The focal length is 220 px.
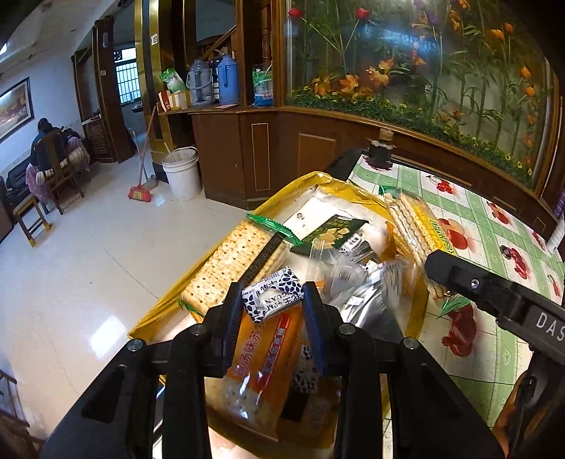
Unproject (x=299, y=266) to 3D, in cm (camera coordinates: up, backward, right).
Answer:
(-3.7, -23.0, 3.0)

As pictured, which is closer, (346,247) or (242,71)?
(346,247)

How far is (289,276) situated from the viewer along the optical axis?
119mm

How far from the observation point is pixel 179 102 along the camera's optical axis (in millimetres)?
1340

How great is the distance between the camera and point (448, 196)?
37.4cm

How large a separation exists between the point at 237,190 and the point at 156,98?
1.145 m

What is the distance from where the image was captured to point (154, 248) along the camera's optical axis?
133.5 cm

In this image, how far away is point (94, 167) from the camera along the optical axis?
274.1 centimetres

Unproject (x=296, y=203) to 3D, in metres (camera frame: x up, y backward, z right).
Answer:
(0.037, -0.277, 0.031)

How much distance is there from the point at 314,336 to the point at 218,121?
142.0cm

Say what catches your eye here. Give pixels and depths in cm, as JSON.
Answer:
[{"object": "white bucket", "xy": [180, 173], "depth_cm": 158.7}, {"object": "large cracker pack", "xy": [230, 261], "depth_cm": 16.7}, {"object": "yellow tray", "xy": [155, 311], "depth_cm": 14.0}, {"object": "small white-and-blue wrapped snack", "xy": [272, 296], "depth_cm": 11.1}, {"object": "orange cracker packet", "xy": [268, 357], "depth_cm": 12.2}]

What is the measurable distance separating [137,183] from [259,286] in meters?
2.549

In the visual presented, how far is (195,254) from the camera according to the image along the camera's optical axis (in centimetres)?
129.6

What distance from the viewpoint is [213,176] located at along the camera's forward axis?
155.6 cm

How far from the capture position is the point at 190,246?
4.407 ft

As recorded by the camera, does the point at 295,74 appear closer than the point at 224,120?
Yes

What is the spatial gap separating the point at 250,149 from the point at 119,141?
8.911ft

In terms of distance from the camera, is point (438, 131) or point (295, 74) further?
point (295, 74)
